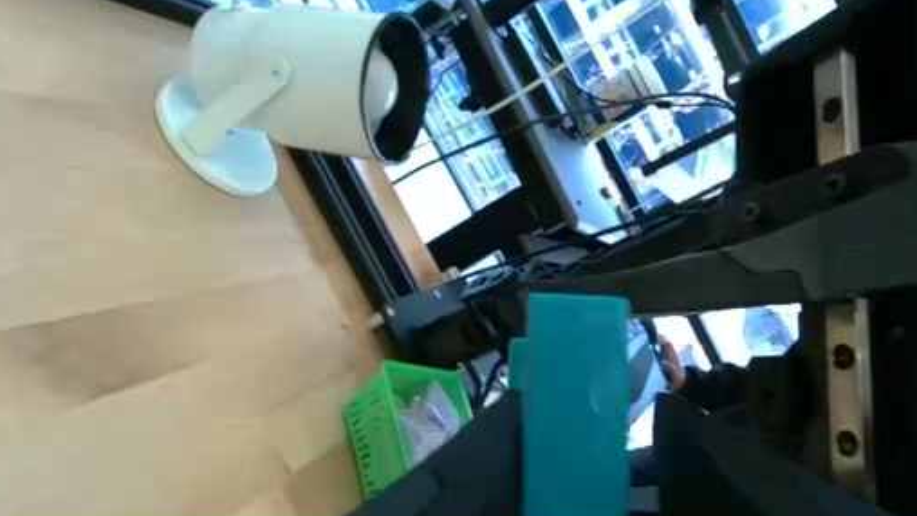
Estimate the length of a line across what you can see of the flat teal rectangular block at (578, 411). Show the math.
True size ≈ 1.6 cm
Edges: (524, 411), (627, 411)
Size in pixels = 627 - 524 = 103 px
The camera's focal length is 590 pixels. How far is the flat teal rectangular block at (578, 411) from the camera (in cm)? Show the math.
Distance = focal length · true size / size in pixels = 590 · 1.6 / 103 = 9.2 cm
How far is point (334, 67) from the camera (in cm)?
39.3
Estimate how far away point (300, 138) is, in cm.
43.9
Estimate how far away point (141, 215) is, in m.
0.386
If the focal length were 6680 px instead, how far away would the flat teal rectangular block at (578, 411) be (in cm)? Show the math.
Distance = focal length · true size / size in pixels = 6680 · 1.6 / 103 = 103.8 cm
